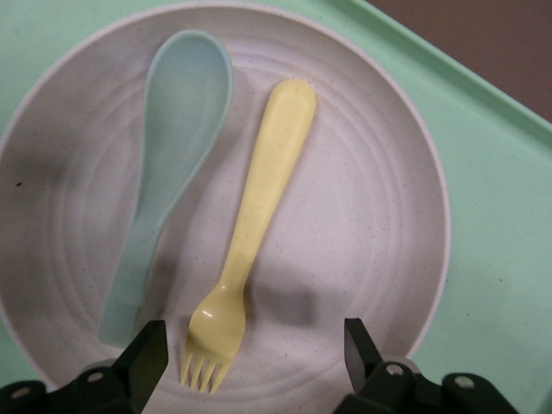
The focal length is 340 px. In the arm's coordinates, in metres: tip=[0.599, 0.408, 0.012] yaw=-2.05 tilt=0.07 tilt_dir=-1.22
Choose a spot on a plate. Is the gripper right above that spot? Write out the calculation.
Plate: pixel (362, 224)
Spot straight below the gripper: (256, 325)
Gap right in the picture ≈ 0.055 m
Gap up in the picture ≈ 0.050 m
Picture right, in the arm's axes = (cos(yaw), sin(yaw)) = (cos(-2.05), sin(-2.05)) = (-0.461, -0.887)
Picture up, in the arm's axes = (-sin(yaw), cos(yaw)) = (0.887, -0.461)
Move = gap right × picture right + gap up × picture up = 0.055 × (-0.461, -0.887) + 0.050 × (0.887, -0.461) = (0.019, -0.072) m
New position = tip + move = (0.599, 0.408) + (0.019, -0.072) = (0.618, 0.336) m
Distance to move = √(0.019² + (-0.072)²) = 0.074 m
Lined up (within 0.02 m)? 0.074 ≥ 0.02, so no
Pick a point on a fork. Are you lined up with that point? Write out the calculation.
Fork: pixel (252, 220)
Spot straight below the gripper: (256, 325)
Gap right in the picture ≈ -0.001 m
Gap up in the picture ≈ 0.054 m
Picture right, in the arm's axes = (cos(yaw), sin(yaw)) = (cos(-2.05), sin(-2.05)) = (-0.461, -0.887)
Picture up, in the arm's axes = (-sin(yaw), cos(yaw)) = (0.887, -0.461)
Move = gap right × picture right + gap up × picture up = -0.001 × (-0.461, -0.887) + 0.054 × (0.887, -0.461) = (0.048, -0.024) m
New position = tip + move = (0.599, 0.408) + (0.048, -0.024) = (0.647, 0.384) m
Distance to move = √(0.048² + (-0.024)²) = 0.054 m
Lined up (within 0.02 m)? 0.054 ≥ 0.02, so no
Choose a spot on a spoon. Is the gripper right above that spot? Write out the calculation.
Spoon: pixel (165, 165)
Spot straight below the gripper: (256, 325)
Gap right in the picture ≈ -0.039 m
Gap up in the picture ≈ 0.080 m
Picture right, in the arm's axes = (cos(yaw), sin(yaw)) = (cos(-2.05), sin(-2.05)) = (-0.461, -0.887)
Picture up, in the arm's axes = (-sin(yaw), cos(yaw)) = (0.887, -0.461)
Move = gap right × picture right + gap up × picture up = -0.039 × (-0.461, -0.887) + 0.080 × (0.887, -0.461) = (0.089, -0.002) m
New position = tip + move = (0.599, 0.408) + (0.089, -0.002) = (0.688, 0.406) m
Distance to move = √(0.089² + (-0.002)²) = 0.089 m
Lined up (within 0.02 m)? 0.089 ≥ 0.02, so no
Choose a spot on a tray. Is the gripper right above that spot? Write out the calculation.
Tray: pixel (492, 208)
Spot straight below the gripper: (256, 325)
Gap right in the picture ≈ 0.126 m
Gap up in the picture ≈ 0.057 m
Picture right, in the arm's axes = (cos(yaw), sin(yaw)) = (cos(-2.05), sin(-2.05)) = (-0.461, -0.887)
Picture up, in the arm's axes = (-sin(yaw), cos(yaw)) = (0.887, -0.461)
Move = gap right × picture right + gap up × picture up = 0.126 × (-0.461, -0.887) + 0.057 × (0.887, -0.461) = (-0.008, -0.138) m
New position = tip + move = (0.599, 0.408) + (-0.008, -0.138) = (0.591, 0.270) m
Distance to move = √((-0.008)² + (-0.138)²) = 0.138 m
Lined up (within 0.02 m)? 0.138 ≥ 0.02, so no
